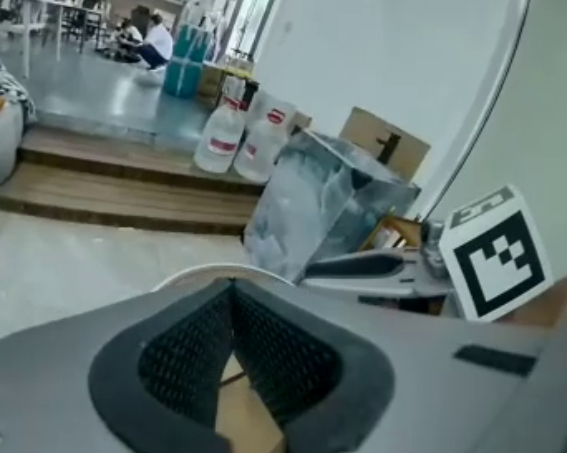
(1) Can you measure the surface at (75, 253) to the surface at (393, 7)?
[a] 7.5 ft
[b] 4.1 ft
Solution: a
(2) Let me know the depth of the surface at (310, 4).
[a] 14.0 ft
[b] 21.7 ft
[c] 5.8 ft
[d] 9.0 ft
Solution: c
(3) what depth is the surface at (75, 253) at
[a] 2.0 ft
[b] 1.3 ft
[c] 3.0 ft
[d] 0.8 ft
Solution: c
(4) depth of the surface at (393, 7)
[a] 8.4 ft
[b] 0.9 ft
[c] 4.0 ft
[d] 1.9 ft
Solution: c
